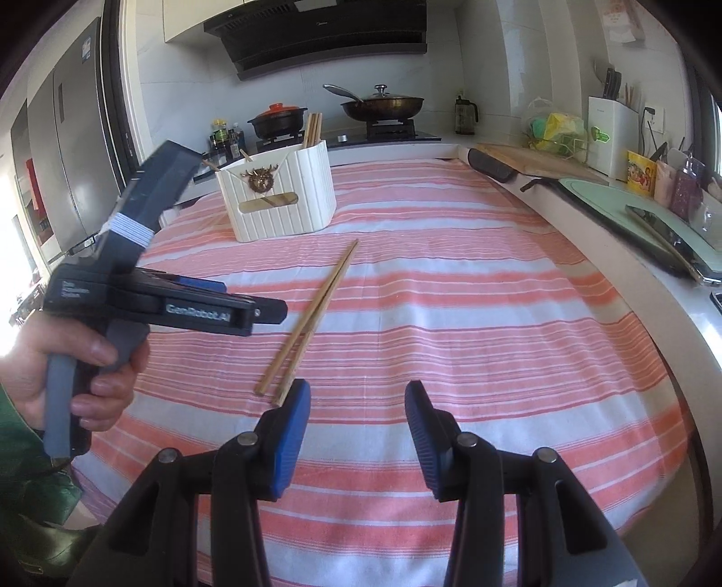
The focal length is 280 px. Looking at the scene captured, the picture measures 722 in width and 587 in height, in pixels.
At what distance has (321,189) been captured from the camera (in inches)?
14.44

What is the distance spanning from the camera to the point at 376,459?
0.461 ft

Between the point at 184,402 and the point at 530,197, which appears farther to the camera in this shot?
the point at 530,197

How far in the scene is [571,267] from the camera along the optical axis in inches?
9.92

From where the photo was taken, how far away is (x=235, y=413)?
17.5 centimetres

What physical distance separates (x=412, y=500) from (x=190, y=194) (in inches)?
42.24

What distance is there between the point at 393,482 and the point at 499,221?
1.237ft

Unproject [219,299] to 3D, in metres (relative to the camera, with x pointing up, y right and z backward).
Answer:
(0.007, -0.072, -0.133)

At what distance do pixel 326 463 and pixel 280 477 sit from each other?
0.084 m

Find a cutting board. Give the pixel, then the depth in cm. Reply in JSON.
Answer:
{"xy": [533, 164], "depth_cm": 37.3}

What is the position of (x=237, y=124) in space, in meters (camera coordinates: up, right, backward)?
(0.946, -0.599, -1.071)

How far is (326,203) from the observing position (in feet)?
1.275

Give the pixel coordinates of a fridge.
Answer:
[76,149]

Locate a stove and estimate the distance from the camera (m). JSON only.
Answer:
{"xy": [391, 131], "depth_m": 0.869}

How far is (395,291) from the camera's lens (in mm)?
258

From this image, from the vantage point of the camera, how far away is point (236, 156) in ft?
3.644

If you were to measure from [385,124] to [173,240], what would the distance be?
0.854 m

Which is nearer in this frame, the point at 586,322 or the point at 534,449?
the point at 534,449

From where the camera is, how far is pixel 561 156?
0.546m

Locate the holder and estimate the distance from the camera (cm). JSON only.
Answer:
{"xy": [280, 203], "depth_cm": 36.6}

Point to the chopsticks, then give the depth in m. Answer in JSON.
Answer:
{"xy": [312, 316], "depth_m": 0.248}

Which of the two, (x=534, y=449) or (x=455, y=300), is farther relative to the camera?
(x=455, y=300)
